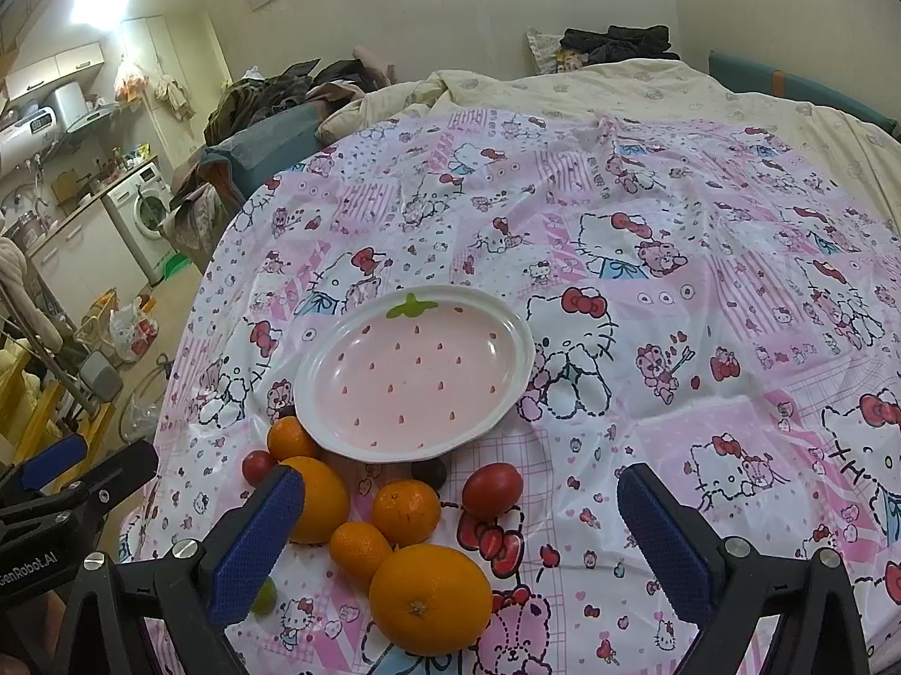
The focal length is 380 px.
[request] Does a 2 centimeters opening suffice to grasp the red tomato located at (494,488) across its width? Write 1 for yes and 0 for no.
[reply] 0
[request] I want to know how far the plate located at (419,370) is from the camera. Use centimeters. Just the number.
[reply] 32.9
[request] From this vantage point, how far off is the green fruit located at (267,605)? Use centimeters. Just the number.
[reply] 18.5
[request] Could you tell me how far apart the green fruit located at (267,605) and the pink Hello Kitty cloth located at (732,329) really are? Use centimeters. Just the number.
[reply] 41.2
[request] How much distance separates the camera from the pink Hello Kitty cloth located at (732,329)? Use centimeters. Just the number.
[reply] 27.0
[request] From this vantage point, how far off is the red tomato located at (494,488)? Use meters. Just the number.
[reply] 0.218
